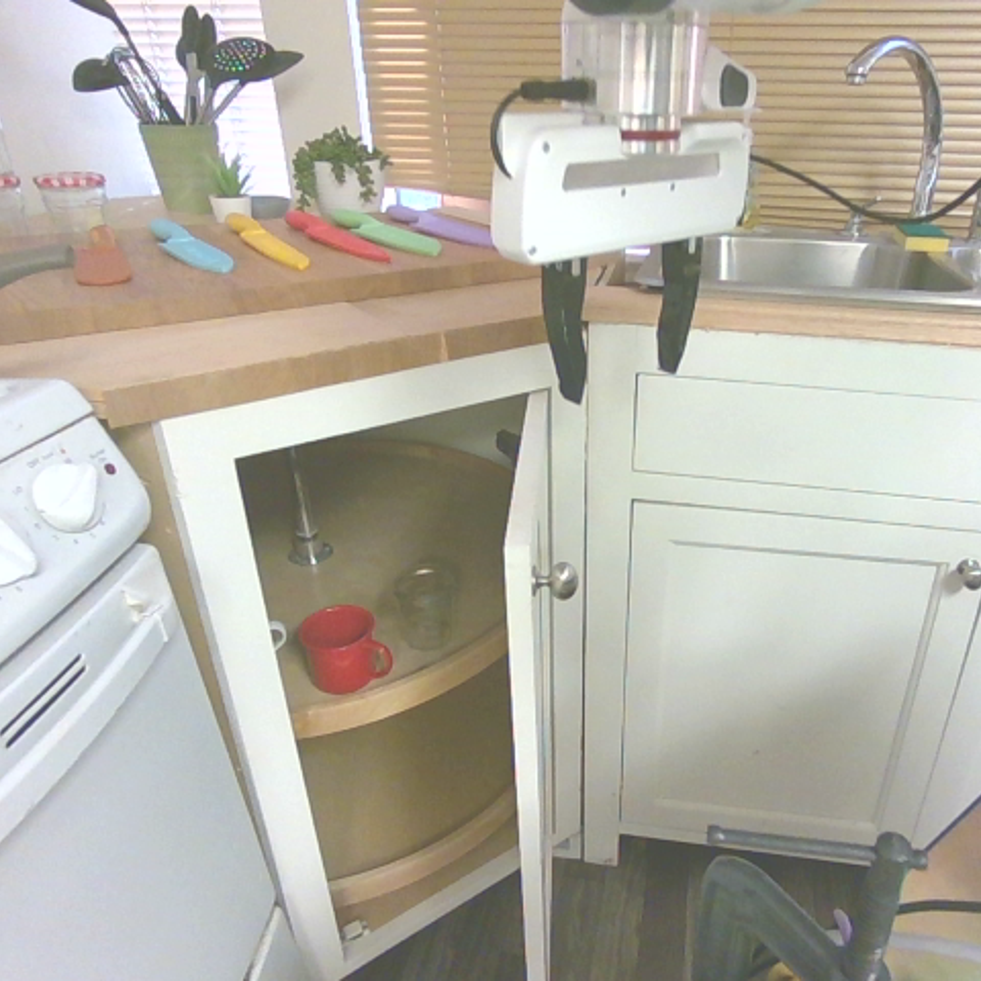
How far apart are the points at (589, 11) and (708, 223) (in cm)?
20.9
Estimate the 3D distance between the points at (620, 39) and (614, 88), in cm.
2.4
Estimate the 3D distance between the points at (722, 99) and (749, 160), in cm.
6.2
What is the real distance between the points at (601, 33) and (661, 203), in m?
0.106
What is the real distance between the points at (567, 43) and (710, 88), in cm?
8.8
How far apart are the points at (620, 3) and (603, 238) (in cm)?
15.9
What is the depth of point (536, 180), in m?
0.439
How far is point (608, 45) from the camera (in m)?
0.435
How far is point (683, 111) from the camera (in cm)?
45.9
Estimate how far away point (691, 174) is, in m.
0.517
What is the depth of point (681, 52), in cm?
44.1
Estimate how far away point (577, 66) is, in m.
0.451
